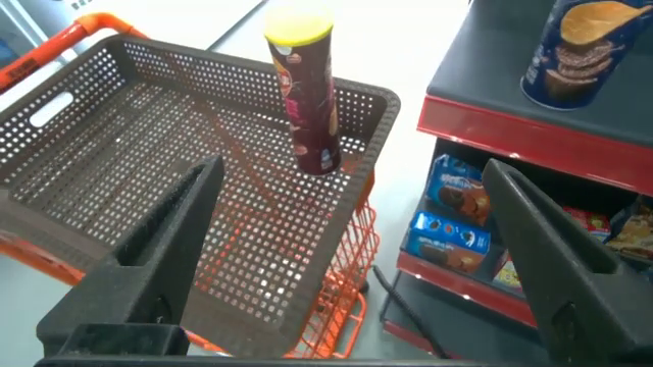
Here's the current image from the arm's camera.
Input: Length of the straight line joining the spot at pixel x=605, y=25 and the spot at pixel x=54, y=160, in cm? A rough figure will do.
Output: 71
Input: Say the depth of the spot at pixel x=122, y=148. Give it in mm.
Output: 528
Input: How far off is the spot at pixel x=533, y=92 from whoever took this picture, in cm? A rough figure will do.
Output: 33
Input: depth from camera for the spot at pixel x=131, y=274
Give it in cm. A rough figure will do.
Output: 8
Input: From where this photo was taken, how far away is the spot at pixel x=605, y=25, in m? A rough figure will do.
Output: 0.25
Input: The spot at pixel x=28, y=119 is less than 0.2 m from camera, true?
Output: No
